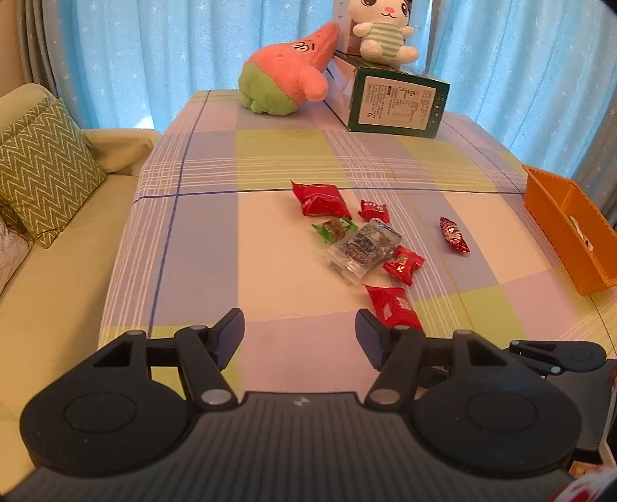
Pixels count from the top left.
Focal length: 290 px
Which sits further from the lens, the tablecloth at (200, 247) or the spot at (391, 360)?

the tablecloth at (200, 247)

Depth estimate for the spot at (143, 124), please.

970 millimeters

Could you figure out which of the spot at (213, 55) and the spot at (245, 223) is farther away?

the spot at (213, 55)

